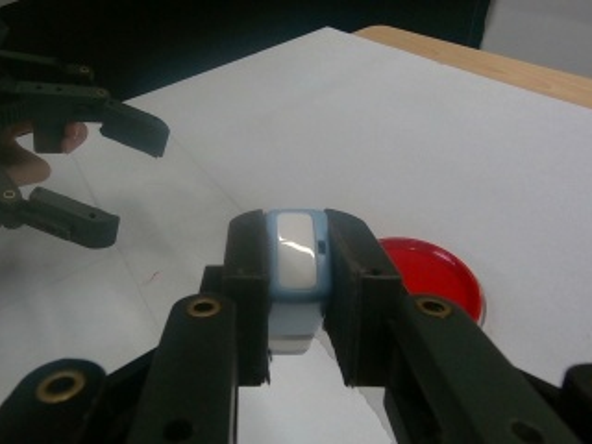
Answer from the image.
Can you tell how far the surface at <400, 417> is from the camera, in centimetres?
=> 7.1 cm.
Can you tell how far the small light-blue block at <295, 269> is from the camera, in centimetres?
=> 8.9 cm.
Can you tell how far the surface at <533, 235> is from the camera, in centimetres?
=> 26.3 cm.
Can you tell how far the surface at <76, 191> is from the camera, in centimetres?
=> 33.7 cm.
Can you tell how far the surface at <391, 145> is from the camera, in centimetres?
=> 35.0 cm.
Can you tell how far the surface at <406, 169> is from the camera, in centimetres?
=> 32.4 cm.
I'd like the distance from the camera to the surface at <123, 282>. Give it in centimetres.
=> 25.9 cm.
